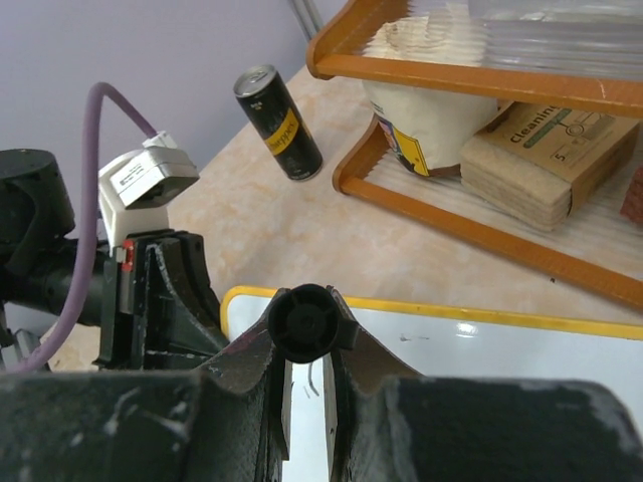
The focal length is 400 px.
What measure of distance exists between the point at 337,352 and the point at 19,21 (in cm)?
61.2

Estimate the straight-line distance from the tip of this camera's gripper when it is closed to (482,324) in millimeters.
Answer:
96

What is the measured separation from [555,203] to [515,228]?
62 millimetres

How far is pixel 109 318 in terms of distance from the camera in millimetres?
253

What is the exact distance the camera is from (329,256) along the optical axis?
44.7 centimetres

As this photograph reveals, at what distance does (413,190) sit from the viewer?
0.43 metres

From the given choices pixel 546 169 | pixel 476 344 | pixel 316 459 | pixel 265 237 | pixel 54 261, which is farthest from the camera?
pixel 265 237

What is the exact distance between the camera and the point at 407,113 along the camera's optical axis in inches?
14.20

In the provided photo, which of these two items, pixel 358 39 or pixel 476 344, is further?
pixel 358 39

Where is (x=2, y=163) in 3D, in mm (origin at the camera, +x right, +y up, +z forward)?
(-204, 52, 248)

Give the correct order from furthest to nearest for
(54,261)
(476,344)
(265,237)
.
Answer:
(265,237) > (54,261) > (476,344)

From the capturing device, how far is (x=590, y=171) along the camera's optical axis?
305mm

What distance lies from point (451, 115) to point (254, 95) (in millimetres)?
209

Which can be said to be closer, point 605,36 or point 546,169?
point 605,36

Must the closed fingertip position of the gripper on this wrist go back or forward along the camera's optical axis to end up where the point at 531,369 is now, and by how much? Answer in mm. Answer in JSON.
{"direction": "forward", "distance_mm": 32}

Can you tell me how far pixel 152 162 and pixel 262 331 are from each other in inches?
7.09

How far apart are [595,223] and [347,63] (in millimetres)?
260

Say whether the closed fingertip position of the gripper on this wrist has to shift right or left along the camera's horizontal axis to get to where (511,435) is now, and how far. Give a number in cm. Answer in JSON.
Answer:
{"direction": "right", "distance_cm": 1.9}

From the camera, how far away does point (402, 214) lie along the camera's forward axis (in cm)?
42.1

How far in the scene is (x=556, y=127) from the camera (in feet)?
1.08

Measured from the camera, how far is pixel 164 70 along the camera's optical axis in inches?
24.00

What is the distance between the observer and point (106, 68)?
21.93 inches

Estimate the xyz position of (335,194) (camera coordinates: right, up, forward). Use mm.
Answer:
(17, 63, 499)

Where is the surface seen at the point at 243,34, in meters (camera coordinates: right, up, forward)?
(-0.134, 0.361, 0.671)

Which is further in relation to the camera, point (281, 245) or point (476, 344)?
point (281, 245)

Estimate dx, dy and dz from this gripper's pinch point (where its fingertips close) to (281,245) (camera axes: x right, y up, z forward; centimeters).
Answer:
(-4.5, 1.9, 33.7)

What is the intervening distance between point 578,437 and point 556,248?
14.22 inches
